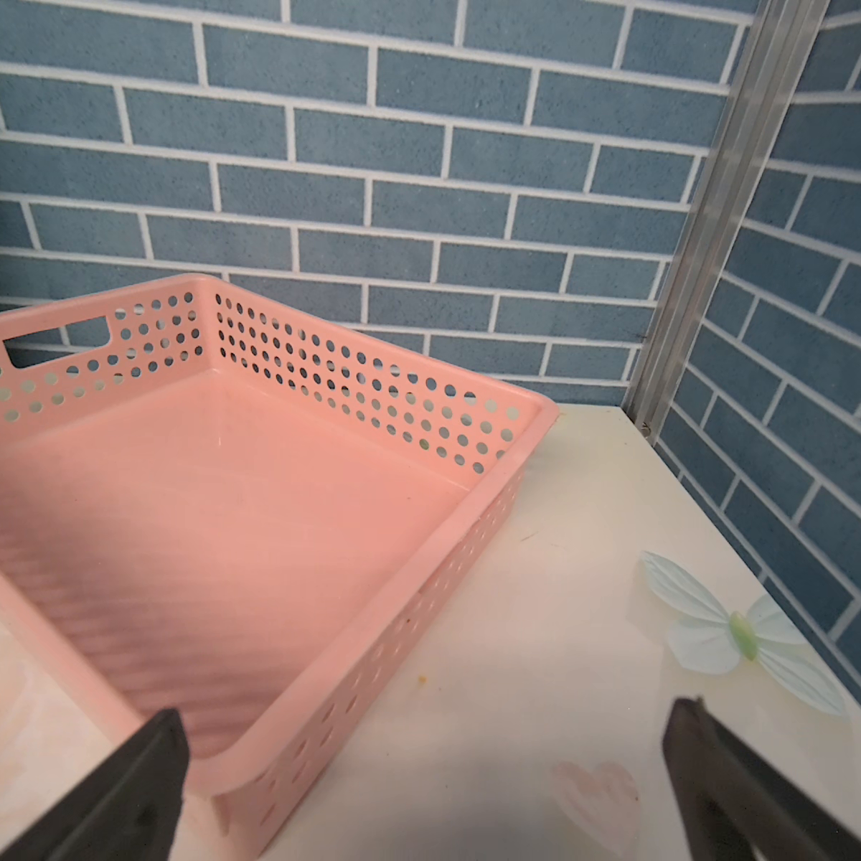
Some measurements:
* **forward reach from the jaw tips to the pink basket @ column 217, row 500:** 21 cm
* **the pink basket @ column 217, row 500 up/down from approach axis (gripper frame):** Down 8 cm
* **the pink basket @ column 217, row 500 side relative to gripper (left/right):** Left
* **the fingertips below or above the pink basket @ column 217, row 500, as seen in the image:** Below
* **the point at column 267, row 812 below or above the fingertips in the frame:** Below
